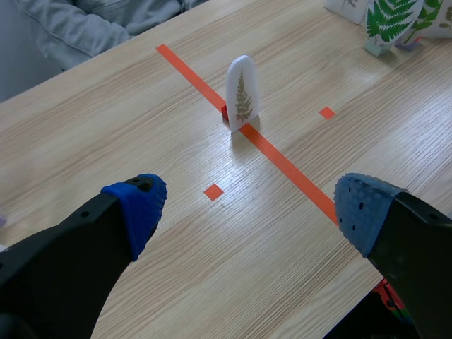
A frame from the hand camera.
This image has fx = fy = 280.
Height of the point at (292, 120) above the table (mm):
0
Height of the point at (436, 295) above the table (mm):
251
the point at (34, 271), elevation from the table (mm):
273
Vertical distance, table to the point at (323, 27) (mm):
0
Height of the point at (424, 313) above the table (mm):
243
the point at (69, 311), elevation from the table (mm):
256
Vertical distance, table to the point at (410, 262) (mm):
247
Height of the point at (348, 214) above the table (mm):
227
